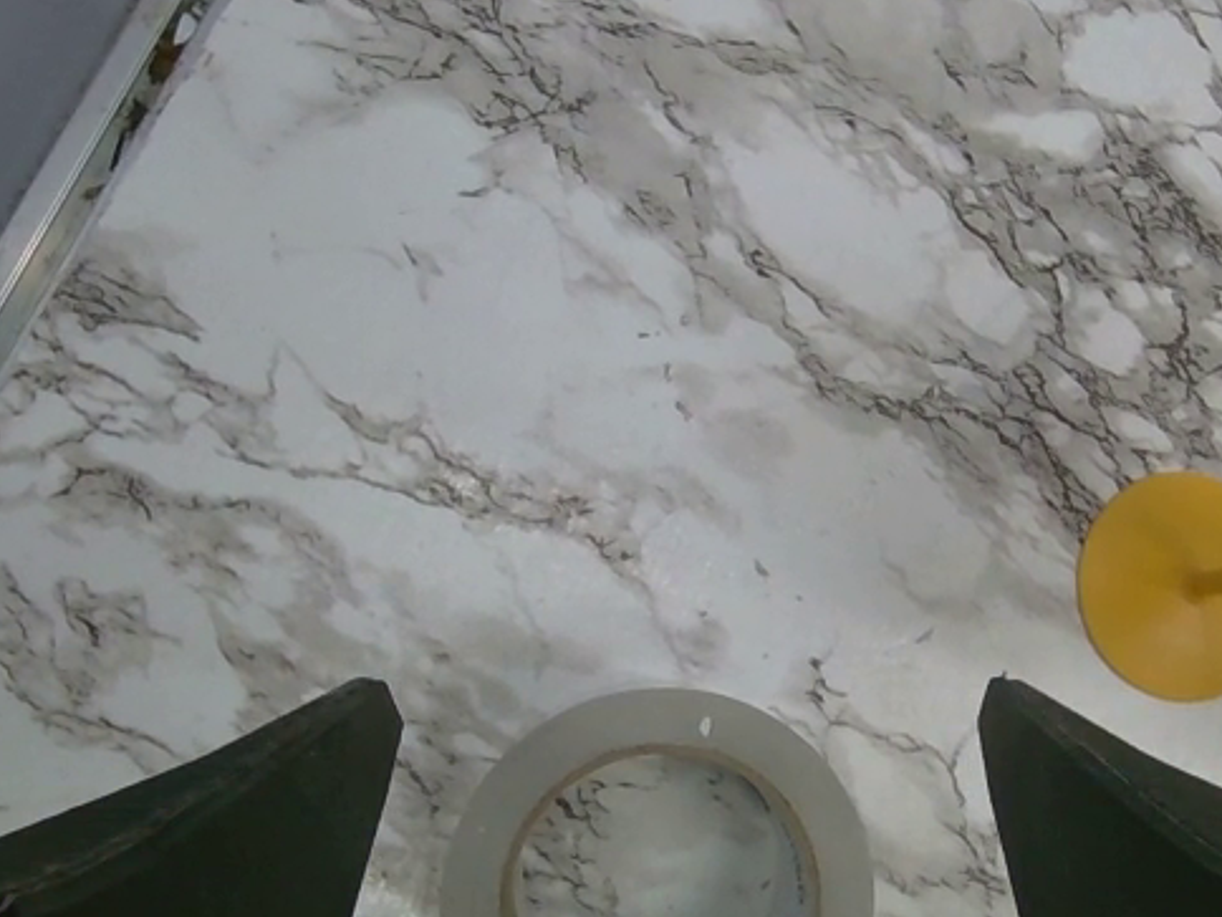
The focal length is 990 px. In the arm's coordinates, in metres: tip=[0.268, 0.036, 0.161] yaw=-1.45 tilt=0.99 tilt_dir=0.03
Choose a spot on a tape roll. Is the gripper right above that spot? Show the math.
Tape roll: at (662, 900)
Where the gripper would land: (645, 696)
Gap right in the picture: about 0.009 m
Gap up in the picture: about -0.060 m
Picture right, in the arm's axes = (cos(yaw), sin(yaw)) = (cos(-1.45), sin(-1.45)) = (0.121, -0.993)
Picture up, in the arm's axes = (-sin(yaw), cos(yaw)) = (0.993, 0.121)
Move = gap right * picture right + gap up * picture up = 0.009 * (0.121, -0.993) + (-0.060) * (0.993, 0.121) = (-0.058, -0.016) m
New position = tip + move = (0.268, 0.036) + (-0.058, -0.016) = (0.210, 0.020) m
Length of the move = sqrt((-0.058)^2 + (-0.016)^2) = 0.060 m
Lined up (within 0.02 m)? 0.060 >= 0.02, so no
